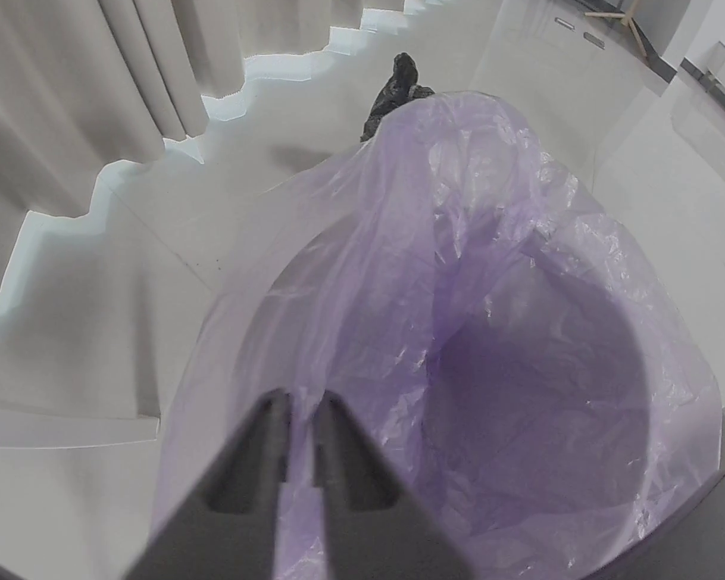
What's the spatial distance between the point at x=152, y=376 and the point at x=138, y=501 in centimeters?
14.8 centimeters
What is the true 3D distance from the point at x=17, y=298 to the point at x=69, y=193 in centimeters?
19.7 centimeters
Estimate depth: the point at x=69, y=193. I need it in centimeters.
28.9 centimeters
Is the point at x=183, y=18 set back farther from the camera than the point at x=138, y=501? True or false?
true
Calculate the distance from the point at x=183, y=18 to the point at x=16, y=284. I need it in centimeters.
51.4 centimeters
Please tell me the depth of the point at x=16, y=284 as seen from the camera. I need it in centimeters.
29.0 centimeters
